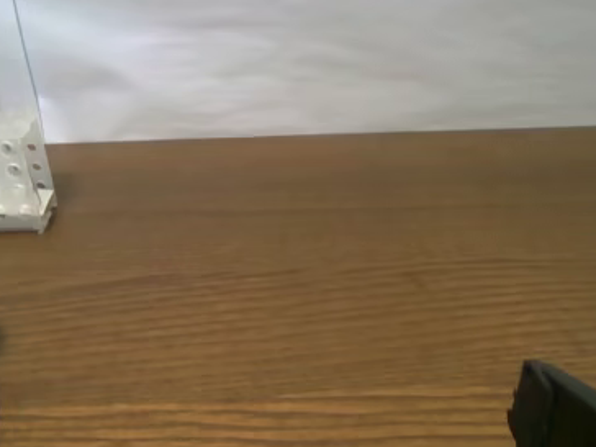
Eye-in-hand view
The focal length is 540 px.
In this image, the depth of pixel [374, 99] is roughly 0.62 metres.
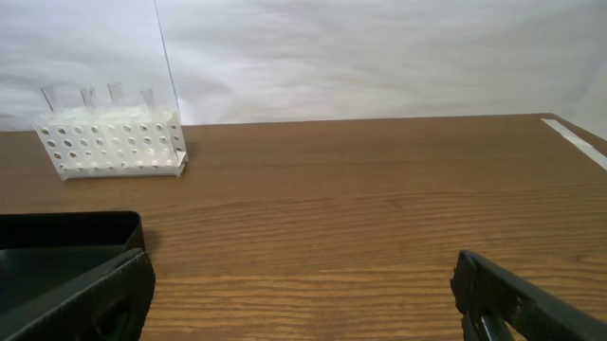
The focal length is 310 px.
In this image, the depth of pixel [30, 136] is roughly 0.58 metres.
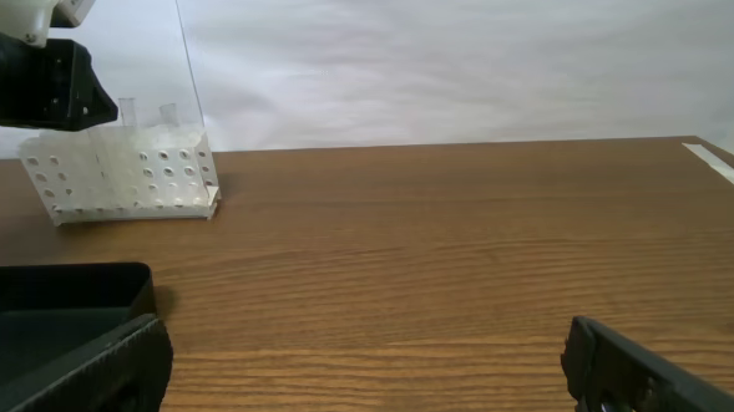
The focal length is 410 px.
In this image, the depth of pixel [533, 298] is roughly 0.35 metres.
